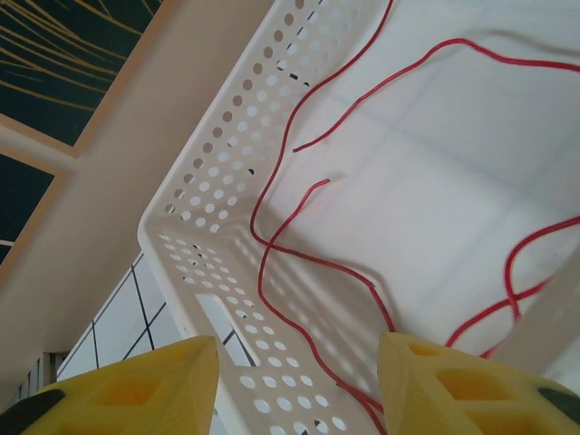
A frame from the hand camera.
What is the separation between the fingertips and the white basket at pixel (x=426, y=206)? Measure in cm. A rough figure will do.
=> 15
